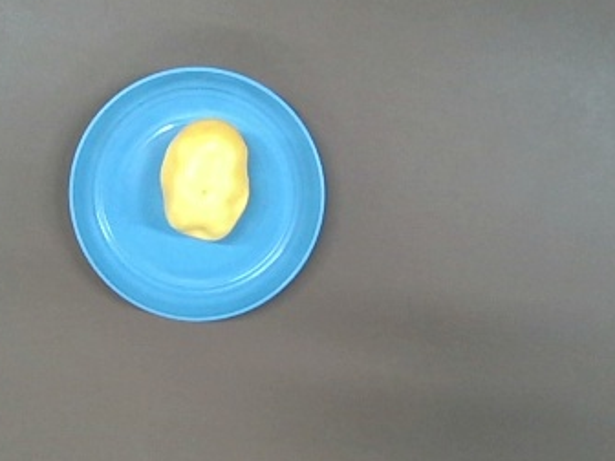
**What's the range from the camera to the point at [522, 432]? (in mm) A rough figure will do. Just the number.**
636

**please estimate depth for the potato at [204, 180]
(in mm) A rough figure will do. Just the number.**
515

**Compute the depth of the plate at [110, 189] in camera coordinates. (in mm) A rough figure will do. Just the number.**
551

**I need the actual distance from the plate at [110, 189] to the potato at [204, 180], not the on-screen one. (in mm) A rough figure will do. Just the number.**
88

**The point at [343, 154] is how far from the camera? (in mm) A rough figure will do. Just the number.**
584

